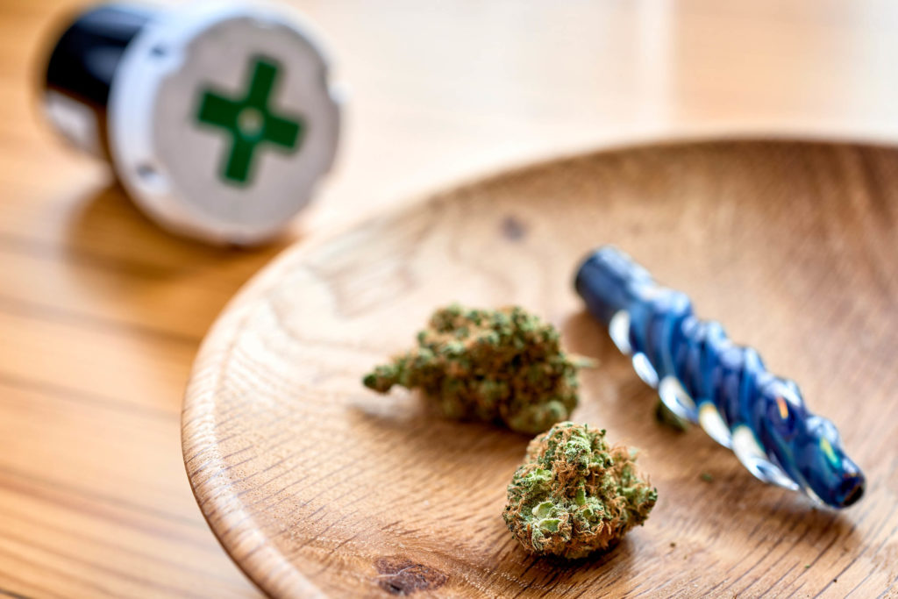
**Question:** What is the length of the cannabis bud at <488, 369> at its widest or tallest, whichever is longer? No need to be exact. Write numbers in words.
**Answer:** Four centimetres.

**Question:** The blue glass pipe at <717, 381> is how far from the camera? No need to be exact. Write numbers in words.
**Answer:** Thirty-two centimetres.

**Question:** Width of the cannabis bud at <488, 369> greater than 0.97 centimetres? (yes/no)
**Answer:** Yes.

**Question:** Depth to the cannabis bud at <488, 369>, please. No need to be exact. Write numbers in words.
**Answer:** Thirty-two centimetres.

